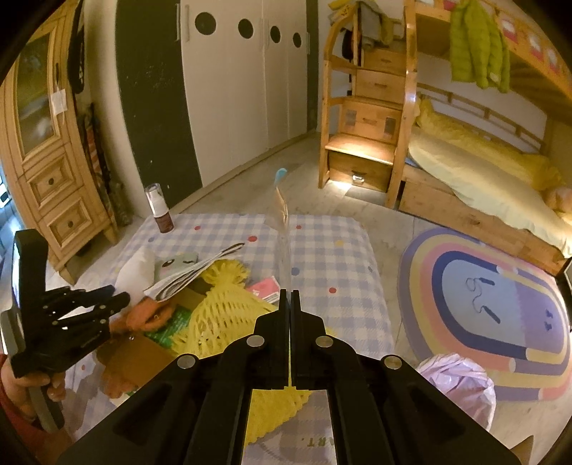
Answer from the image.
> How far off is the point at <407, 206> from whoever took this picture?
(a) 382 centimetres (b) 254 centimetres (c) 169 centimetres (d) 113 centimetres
d
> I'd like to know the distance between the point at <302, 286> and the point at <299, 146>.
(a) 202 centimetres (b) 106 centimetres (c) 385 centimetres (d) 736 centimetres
a
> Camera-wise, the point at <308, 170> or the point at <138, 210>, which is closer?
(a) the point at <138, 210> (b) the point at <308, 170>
a
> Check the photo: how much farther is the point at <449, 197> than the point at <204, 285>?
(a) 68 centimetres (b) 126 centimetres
a
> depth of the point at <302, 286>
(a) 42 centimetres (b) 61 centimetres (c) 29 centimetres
c
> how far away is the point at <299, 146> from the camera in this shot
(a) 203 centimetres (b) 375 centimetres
a
